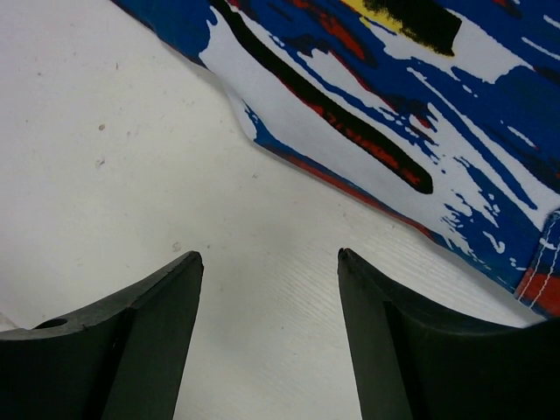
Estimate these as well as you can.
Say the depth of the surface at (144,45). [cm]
24.2
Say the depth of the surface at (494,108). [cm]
15.5
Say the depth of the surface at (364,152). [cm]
16.9
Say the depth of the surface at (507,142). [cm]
15.3
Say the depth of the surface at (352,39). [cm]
16.9
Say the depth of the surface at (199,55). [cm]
19.8
